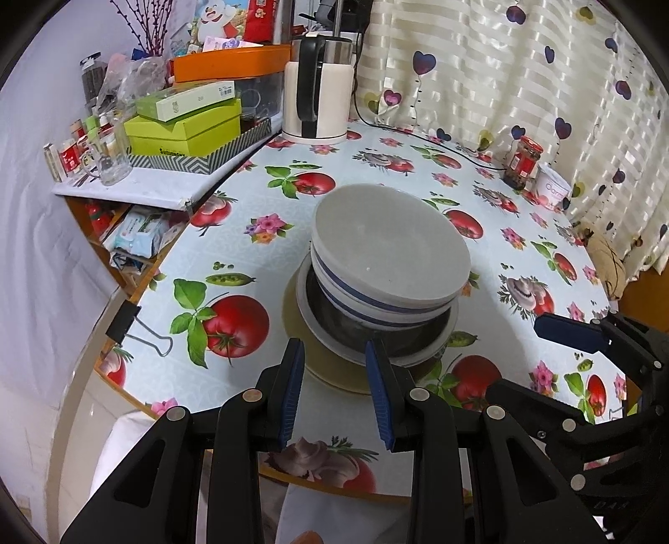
(1) The surface at (x=320, y=469) or the round bench located at (x=376, y=175), which one's closer?
Solution: the surface at (x=320, y=469)
(2) distance from the round bench located at (x=376, y=175) to the low shelf located at (x=125, y=188)? Give it in centimetres.
Solution: 48.6 centimetres
(3) Which is farther out, the surface at (x=500, y=119) or the low shelf located at (x=125, y=188)?
Solution: the surface at (x=500, y=119)
(4) Give me the direct distance from the surface at (x=409, y=483) to the surface at (x=169, y=404). Give it in centimetres.
Solution: 21.1 centimetres
(5) Say the depth of the surface at (x=136, y=334). Give it in centimetres.
Solution: 20.6 centimetres
(6) Based on this photo, what's the distance between the surface at (x=374, y=491) and the surface at (x=500, y=119)? Give it in centimetres.
Solution: 77.8 centimetres
(7) How far does the surface at (x=383, y=370) sit from the surface at (x=320, y=469)? Give it in centimetres.
Solution: 13.1 centimetres
(8) Need depth of the surface at (x=374, y=491) from the camera. Give it in centimetres.
Solution: 14.8 centimetres
